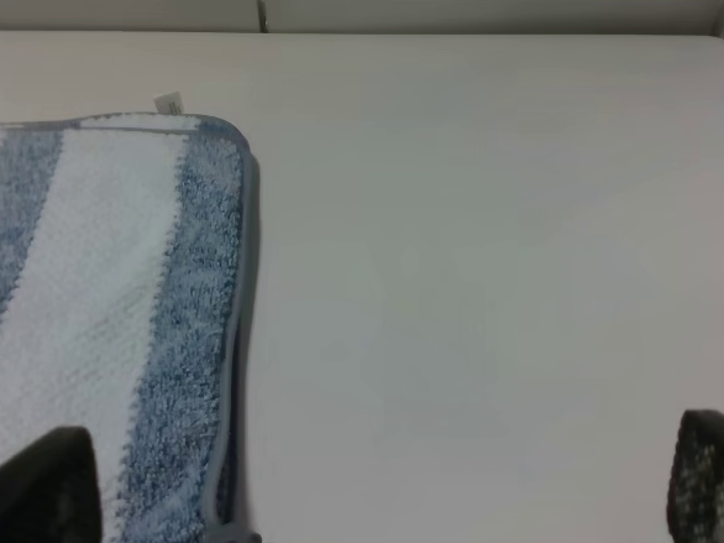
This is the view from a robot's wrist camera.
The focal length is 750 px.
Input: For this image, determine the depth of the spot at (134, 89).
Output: 62.0 centimetres from the camera.
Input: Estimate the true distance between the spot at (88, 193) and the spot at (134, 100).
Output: ~12.7 centimetres
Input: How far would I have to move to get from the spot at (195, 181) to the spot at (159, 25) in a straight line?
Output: roughly 25.1 centimetres
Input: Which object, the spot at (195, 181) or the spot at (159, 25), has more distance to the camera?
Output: The spot at (159, 25) lies farther out.
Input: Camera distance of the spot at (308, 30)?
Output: Roughly 69.6 centimetres.
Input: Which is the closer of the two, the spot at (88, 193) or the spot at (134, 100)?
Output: Going with the spot at (88, 193).
